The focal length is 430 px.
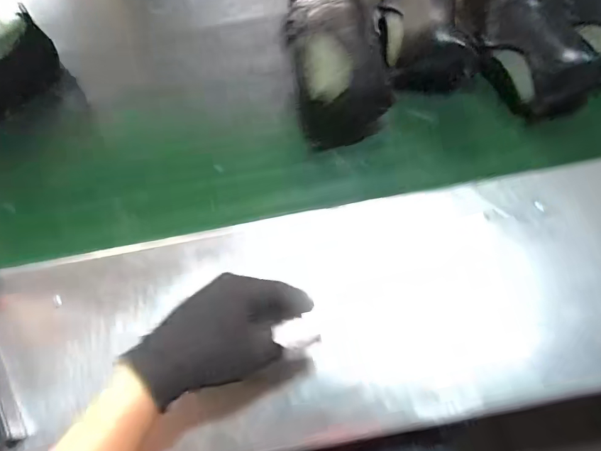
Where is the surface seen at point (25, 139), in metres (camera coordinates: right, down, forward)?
(-0.366, -0.114, 0.557)

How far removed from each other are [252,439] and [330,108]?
1.183 feet

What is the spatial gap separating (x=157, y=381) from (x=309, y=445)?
0.580 feet

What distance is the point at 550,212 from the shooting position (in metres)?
0.470

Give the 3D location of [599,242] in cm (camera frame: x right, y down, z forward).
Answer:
(29.9, 1.7, 45.4)

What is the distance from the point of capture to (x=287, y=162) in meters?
0.542

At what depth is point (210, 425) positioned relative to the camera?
401 mm

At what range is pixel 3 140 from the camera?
0.550 meters

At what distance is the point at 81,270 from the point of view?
44.3cm

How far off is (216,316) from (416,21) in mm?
444

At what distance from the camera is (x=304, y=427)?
1.349 feet

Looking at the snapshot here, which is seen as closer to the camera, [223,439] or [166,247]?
[223,439]

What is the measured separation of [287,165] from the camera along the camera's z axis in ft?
1.776

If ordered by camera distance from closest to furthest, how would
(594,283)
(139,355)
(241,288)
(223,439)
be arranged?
(139,355) < (241,288) < (223,439) < (594,283)

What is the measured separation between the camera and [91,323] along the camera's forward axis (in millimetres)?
433

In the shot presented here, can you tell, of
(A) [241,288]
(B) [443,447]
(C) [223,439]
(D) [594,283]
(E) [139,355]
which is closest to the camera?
(E) [139,355]

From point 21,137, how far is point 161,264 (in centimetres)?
29.2

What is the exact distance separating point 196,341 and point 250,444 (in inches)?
5.52

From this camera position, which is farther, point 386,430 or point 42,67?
point 42,67

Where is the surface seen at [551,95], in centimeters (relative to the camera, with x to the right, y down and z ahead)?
(30.1, -15.7, 53.4)

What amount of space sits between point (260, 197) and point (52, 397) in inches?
11.94

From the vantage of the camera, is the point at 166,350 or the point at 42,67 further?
the point at 42,67

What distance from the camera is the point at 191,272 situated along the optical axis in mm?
454
